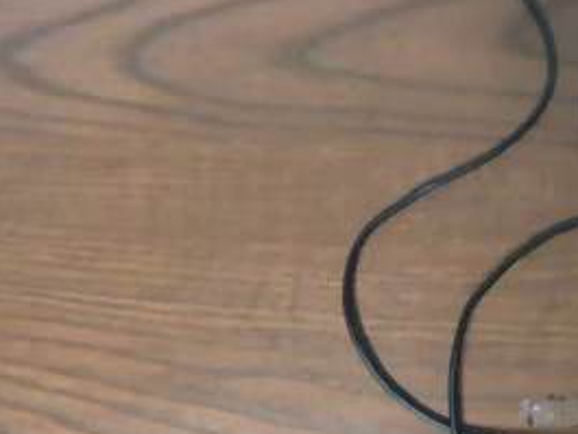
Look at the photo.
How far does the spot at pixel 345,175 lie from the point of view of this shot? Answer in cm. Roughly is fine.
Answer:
41
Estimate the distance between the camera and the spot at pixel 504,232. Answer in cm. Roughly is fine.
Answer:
38
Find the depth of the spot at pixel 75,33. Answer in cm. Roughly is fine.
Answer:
49
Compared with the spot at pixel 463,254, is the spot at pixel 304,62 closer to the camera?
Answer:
nope
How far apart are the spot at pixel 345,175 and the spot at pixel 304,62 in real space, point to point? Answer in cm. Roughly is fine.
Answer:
8
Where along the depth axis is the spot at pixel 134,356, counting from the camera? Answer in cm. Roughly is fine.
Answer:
42
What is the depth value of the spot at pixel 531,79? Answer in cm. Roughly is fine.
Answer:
40
